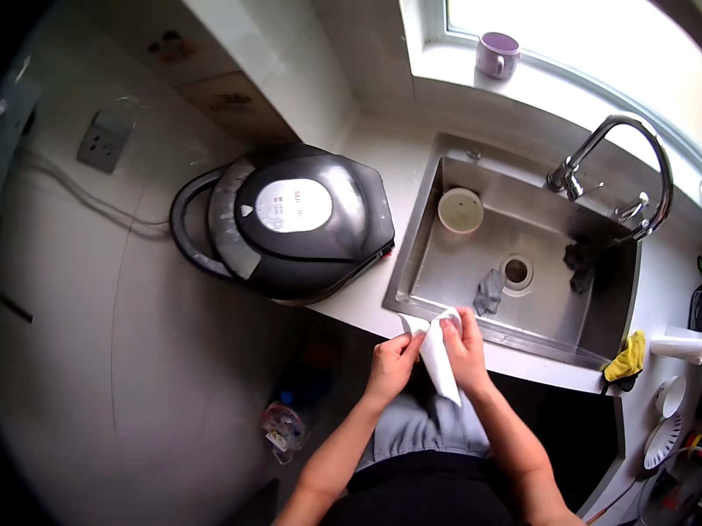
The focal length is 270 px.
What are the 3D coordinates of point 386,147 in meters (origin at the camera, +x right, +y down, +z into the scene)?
(0.085, -0.292, 0.632)

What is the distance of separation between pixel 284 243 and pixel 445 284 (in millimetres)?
525

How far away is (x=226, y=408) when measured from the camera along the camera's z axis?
855 mm

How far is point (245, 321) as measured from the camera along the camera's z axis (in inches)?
31.45

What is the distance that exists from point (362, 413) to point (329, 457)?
0.318ft

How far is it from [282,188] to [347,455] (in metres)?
0.448

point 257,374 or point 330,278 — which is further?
point 257,374

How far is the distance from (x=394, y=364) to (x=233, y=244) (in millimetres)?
311

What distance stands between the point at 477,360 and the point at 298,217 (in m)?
0.357

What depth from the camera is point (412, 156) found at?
61.1 cm

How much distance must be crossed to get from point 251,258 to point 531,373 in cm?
59.7

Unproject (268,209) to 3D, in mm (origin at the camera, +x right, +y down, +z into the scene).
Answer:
(-138, -89, 431)

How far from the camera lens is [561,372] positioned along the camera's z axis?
17.01 inches

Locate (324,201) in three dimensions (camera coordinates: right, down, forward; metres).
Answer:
(-0.046, -0.105, 0.458)

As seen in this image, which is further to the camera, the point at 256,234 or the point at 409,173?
the point at 409,173

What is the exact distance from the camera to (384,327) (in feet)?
1.859

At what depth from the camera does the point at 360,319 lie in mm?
579

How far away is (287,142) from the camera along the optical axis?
0.508 m

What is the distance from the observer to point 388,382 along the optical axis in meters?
0.356

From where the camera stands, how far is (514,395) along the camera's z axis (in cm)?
149.4
